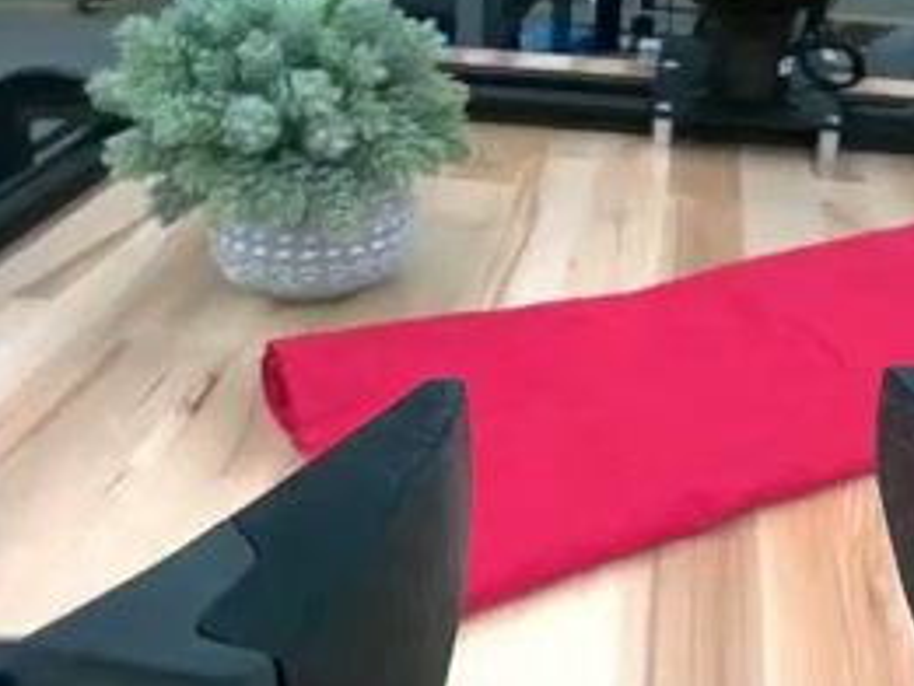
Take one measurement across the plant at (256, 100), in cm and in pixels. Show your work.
Physical span ≈ 13.8 cm
Endpoints: (120, 115), (451, 80)
Span in pixels = √((451 − 120)² + (115 − 80)²) = 333 px
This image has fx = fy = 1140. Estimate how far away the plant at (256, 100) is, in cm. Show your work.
Distance = focal length × physical span ÷ span in pixels = 1140 × 13.8 ÷ 333 = 47.2 cm
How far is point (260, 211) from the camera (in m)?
0.46
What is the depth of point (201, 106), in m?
0.45
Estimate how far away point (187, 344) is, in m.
0.47
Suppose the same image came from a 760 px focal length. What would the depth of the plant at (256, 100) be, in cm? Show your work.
Distance = focal length × physical span ÷ span in pixels = 760 × 13.8 ÷ 333 = 31.5 cm
